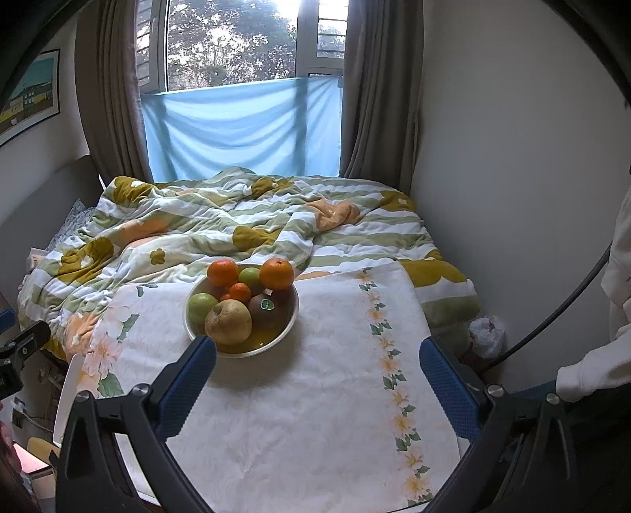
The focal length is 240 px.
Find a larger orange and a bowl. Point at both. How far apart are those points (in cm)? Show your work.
Larger orange: at (277, 271), depth ≈ 38.4 cm
Bowl: at (264, 339), depth ≈ 36.5 cm
Offset in the image plane ≈ 10.8 cm
Depth offset = 38.4 - 36.5 = 1.9 cm
Distance = √(offset in the image plane² + depth offset²) = √(10.8² + 1.9²) = 11.0 cm
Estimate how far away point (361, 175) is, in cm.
141.1
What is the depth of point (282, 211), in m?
1.002
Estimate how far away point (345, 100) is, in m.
1.105
